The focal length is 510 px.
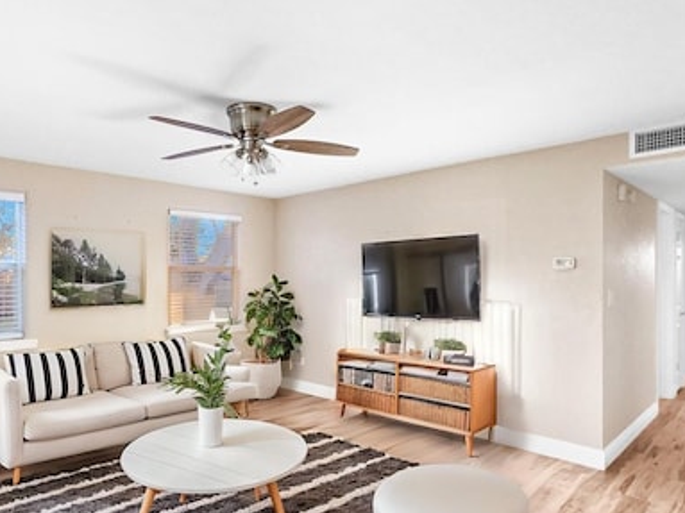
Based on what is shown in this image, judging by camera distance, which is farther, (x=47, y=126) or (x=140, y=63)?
(x=47, y=126)

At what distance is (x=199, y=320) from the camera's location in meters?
5.58

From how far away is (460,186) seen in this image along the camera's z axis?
487 centimetres

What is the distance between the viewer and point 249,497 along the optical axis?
308 cm

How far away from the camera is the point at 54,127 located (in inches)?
134

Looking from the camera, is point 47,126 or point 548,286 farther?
point 548,286

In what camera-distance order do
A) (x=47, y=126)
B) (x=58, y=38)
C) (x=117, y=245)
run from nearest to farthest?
(x=58, y=38)
(x=47, y=126)
(x=117, y=245)

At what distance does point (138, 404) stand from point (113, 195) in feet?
7.07

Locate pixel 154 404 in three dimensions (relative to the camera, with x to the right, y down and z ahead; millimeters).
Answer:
(-1521, 1201, 3862)

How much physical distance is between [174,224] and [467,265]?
301cm

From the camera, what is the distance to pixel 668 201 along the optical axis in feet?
18.4

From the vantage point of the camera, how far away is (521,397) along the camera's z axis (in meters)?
4.38

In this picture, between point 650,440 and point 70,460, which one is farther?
point 650,440

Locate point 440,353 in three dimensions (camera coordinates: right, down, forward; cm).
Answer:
(86, 89, 468)

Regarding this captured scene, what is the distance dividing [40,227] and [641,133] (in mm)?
4737

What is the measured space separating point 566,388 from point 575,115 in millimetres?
2024

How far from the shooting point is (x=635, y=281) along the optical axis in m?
4.81

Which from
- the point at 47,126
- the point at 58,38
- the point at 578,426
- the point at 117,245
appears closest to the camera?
the point at 58,38

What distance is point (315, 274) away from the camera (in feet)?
19.9

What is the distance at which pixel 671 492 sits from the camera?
3.51 meters

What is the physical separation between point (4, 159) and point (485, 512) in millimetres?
4425

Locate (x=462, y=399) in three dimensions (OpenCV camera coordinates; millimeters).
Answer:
(959, 1196, 4248)

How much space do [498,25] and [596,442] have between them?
3100mm
